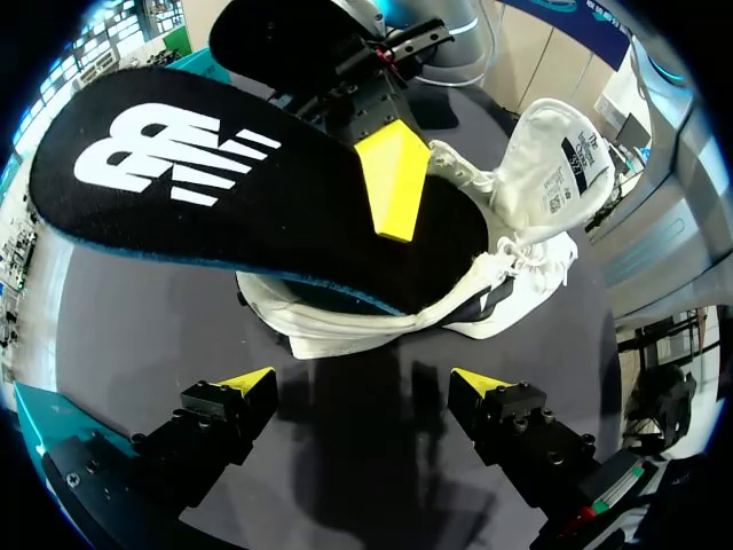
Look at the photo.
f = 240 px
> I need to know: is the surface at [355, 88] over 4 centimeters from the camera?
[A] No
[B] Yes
B
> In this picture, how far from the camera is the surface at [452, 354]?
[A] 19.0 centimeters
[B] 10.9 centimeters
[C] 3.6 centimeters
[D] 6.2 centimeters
A
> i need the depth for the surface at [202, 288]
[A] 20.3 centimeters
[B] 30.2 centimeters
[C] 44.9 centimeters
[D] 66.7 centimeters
A
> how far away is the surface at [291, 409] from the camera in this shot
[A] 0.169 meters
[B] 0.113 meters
A
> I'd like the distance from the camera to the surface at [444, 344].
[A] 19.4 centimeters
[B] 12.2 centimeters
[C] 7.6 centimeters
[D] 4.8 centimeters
A
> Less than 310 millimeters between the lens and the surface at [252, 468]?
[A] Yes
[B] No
A
